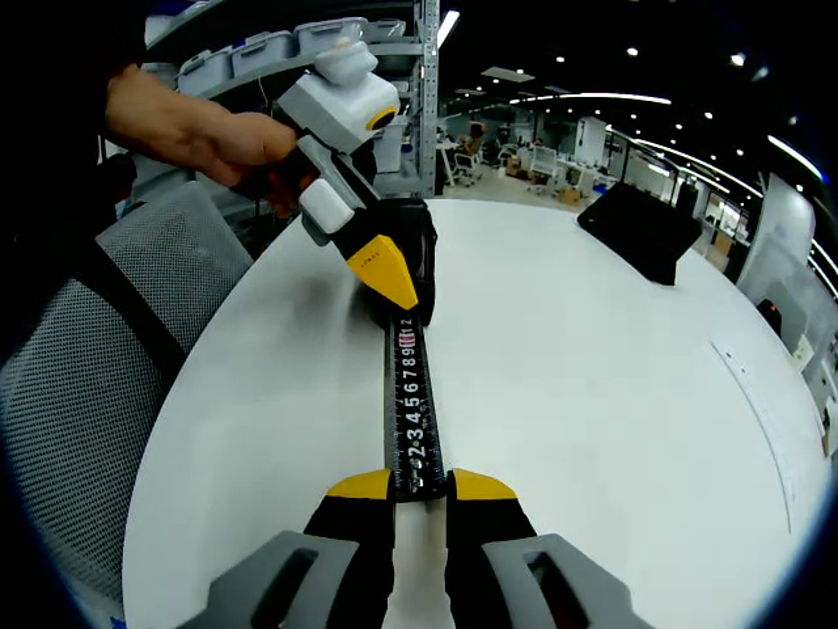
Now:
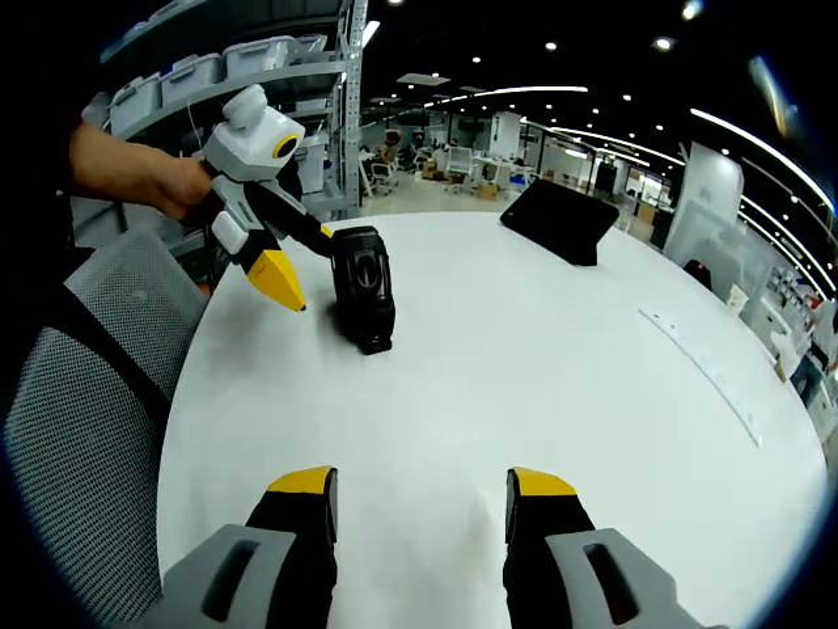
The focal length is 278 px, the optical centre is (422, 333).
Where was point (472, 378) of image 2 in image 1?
[513, 390]
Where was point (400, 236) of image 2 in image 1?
[469, 222]
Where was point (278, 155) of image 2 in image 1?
moved
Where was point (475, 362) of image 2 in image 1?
[522, 372]
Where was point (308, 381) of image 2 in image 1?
[327, 359]
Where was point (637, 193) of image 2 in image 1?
[715, 220]
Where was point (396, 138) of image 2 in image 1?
[480, 130]
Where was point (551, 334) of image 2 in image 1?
[616, 355]
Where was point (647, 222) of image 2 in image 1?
[723, 253]
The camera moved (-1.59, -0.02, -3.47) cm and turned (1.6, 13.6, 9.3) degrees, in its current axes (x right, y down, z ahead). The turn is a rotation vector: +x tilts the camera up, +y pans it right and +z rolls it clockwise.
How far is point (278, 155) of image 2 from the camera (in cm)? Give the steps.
Match in image 1: it moved, so can't triangulate
Estimated depth ≈ 17.3 cm
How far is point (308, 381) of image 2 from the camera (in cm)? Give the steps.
Match in image 1: (327, 359)
Lens distortion: too large to triangulate
Estimated depth ≈ 20.3 cm
